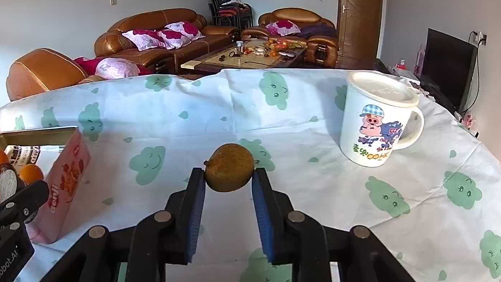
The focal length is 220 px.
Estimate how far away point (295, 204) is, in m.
0.193
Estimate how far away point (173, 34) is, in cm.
258.6
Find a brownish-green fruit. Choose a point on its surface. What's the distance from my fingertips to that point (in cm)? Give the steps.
Where the fingertips would meet: pixel (228, 178), depth ≈ 12.9 cm
Brownish-green fruit: pixel (229, 169), depth ≈ 11.2 cm
Forward = object depth − fingertip depth = 11.2 − 12.9 = -1.7 cm
Right of the fingertips ≈ 0.0 cm
Down from the fingertips ≈ -1.0 cm
Distance = √(forward² + right² + down²) = √((-1.7)² + 0.0² + (-1.0)²) = 2.0 cm
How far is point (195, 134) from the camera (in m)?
0.305
